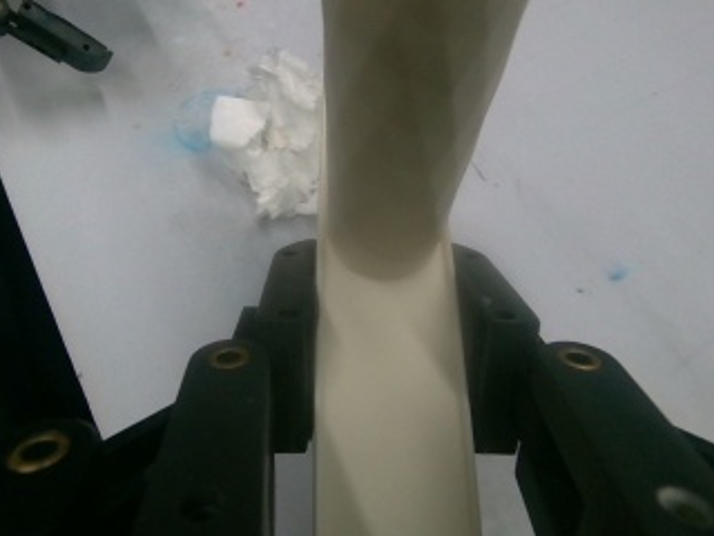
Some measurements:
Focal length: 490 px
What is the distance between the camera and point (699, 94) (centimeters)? I'd say 30.2 centimeters.
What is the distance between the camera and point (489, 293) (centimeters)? I'd say 8.7 centimeters.
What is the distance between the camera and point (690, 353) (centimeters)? I'd say 21.8 centimeters.
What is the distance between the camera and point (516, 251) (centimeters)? I'd say 23.2 centimeters.
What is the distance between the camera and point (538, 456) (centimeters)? I'd say 7.2 centimeters.
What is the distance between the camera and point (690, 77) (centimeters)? I'd say 31.0 centimeters.
